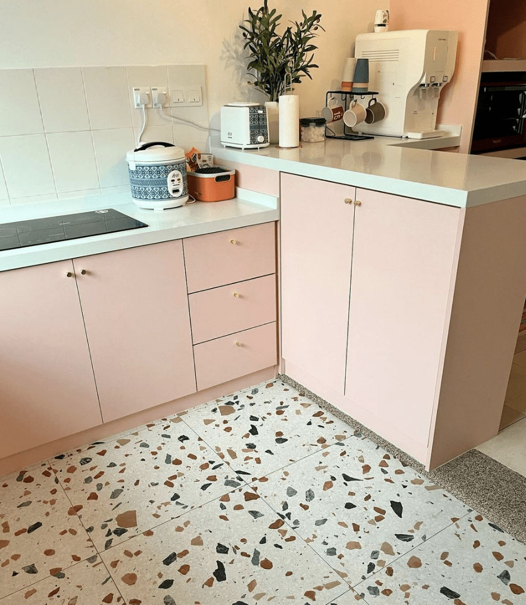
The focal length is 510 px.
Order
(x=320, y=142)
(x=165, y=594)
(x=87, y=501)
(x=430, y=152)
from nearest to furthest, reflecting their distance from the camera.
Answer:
1. (x=165, y=594)
2. (x=87, y=501)
3. (x=430, y=152)
4. (x=320, y=142)

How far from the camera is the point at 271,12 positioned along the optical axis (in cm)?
225

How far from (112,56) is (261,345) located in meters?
1.35

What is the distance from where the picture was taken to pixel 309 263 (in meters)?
2.01

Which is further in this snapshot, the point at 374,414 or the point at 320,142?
the point at 320,142

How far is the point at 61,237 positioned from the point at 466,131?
6.61ft

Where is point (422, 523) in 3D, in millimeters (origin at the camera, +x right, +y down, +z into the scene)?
(494, 686, 1581)

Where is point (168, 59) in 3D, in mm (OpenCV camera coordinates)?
(-408, -1045, 2188)

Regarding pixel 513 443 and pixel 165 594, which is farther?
pixel 513 443

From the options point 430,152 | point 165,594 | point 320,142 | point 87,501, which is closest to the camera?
point 165,594

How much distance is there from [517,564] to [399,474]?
0.45 m

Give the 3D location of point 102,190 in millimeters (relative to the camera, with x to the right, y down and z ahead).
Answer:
(-693, -482, 2199)

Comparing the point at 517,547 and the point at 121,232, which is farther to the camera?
the point at 121,232

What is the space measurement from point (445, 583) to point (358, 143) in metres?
1.83

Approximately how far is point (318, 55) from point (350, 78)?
0.20 meters

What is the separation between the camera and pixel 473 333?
5.30 ft

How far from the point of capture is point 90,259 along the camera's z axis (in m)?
1.72

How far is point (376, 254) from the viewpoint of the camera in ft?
5.57

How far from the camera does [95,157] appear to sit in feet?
7.02

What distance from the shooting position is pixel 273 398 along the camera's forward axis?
88.3 inches

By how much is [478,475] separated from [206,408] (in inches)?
42.7

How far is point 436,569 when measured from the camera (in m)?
1.43

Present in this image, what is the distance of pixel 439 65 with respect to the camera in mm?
2395
